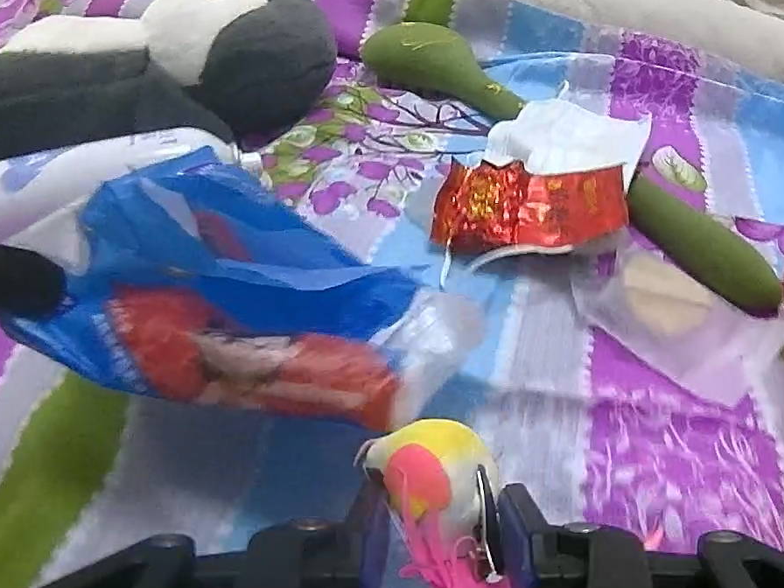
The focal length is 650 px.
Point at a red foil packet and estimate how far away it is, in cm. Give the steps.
Pixel: (484, 206)
Edge pixels: (435, 208), (626, 203)
Apparent span = √((626 - 435)² + (208 - 203)²) = 191 px
Actual span ≈ 10.0 cm
Distance from the camera = focal length · actual span / apparent span = 650 · 10.0 / 191 = 34.0 cm
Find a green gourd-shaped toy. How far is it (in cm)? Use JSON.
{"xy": [430, 57], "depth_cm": 52.3}
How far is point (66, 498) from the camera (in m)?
0.203
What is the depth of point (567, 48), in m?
0.578
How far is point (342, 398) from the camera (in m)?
0.188
